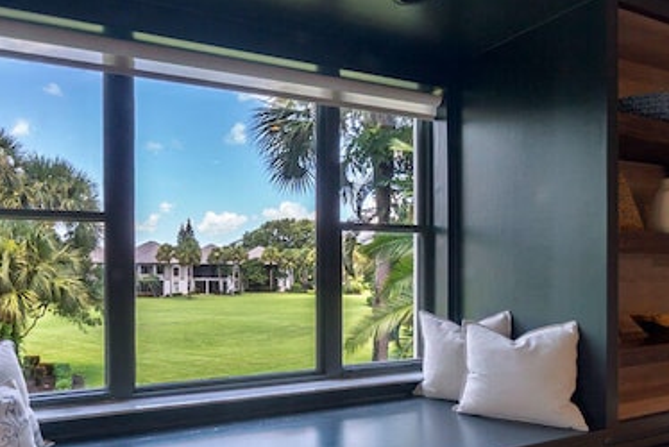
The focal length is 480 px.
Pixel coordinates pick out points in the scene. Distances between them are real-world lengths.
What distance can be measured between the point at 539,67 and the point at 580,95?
280 mm

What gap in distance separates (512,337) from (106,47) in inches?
89.3

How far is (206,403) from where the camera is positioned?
6.42ft

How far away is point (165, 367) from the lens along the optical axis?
6.73ft

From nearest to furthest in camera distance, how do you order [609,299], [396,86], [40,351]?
[40,351] < [609,299] < [396,86]

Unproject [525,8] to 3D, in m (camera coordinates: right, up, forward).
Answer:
(0.79, 0.93, 2.45)

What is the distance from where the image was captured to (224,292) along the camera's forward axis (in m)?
2.33

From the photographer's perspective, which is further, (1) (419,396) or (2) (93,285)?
(1) (419,396)

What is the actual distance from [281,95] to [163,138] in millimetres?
588

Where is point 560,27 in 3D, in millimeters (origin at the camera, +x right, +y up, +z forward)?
(968, 855, 2527)

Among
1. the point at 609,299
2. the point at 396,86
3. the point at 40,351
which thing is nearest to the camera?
the point at 40,351

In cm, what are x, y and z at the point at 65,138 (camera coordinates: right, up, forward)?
(-114, 36, 192)

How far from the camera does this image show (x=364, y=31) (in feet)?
8.36

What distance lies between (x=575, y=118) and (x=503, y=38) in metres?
0.59

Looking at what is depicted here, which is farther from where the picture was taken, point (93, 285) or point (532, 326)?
point (532, 326)

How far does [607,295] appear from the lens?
224 centimetres

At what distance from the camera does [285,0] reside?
221 cm

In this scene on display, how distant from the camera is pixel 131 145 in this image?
2.03 metres

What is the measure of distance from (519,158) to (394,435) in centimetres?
149

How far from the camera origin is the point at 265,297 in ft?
8.01

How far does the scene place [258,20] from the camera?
2309mm

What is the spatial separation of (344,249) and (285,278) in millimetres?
371

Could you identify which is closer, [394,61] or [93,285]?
[93,285]
